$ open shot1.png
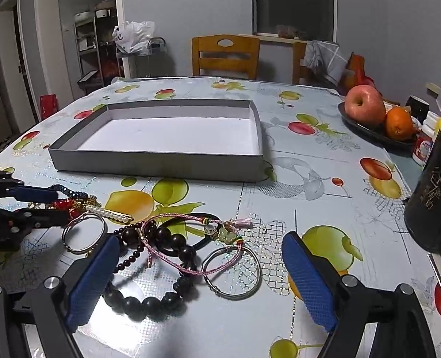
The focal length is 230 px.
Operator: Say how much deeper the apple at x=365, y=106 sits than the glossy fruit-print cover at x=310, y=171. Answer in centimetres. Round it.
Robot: around 6 cm
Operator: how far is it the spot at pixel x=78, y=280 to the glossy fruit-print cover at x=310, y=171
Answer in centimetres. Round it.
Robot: around 28 cm
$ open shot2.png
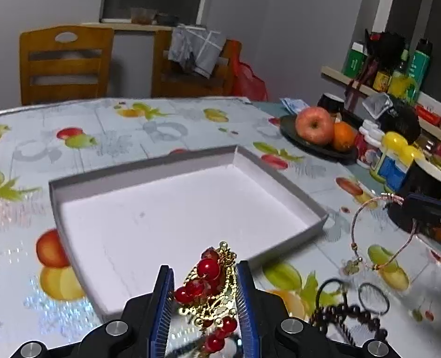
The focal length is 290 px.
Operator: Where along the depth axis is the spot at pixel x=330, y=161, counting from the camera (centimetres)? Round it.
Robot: around 60 cm
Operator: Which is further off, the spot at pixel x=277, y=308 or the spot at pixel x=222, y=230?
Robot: the spot at pixel x=222, y=230
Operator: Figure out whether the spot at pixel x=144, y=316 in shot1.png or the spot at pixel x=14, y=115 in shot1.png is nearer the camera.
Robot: the spot at pixel x=144, y=316 in shot1.png
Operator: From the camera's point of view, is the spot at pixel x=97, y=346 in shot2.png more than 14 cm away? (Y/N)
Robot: N
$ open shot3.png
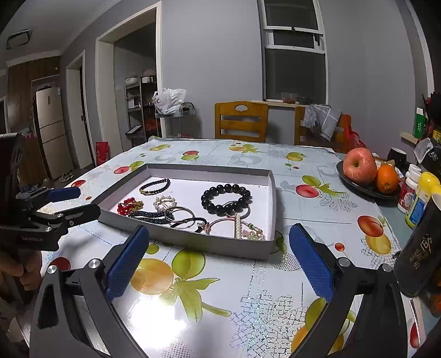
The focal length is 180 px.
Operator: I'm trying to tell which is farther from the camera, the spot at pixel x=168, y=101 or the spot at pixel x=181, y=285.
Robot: the spot at pixel x=168, y=101
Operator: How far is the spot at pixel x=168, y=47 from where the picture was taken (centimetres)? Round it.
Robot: around 122 cm
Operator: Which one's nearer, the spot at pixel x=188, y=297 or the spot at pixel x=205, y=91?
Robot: the spot at pixel x=188, y=297
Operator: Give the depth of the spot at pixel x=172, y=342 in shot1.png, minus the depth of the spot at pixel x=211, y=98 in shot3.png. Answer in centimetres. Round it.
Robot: -122 cm
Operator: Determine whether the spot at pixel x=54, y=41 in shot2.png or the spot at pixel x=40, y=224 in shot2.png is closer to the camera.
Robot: the spot at pixel x=40, y=224 in shot2.png
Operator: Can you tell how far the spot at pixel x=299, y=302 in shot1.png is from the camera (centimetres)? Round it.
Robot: around 14 cm
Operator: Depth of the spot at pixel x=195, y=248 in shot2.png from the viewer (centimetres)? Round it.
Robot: around 30 cm
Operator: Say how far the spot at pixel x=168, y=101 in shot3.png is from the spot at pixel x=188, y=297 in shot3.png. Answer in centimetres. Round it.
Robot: around 133 cm
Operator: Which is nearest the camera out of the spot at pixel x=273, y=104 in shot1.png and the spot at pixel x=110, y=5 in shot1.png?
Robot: the spot at pixel x=273, y=104 in shot1.png
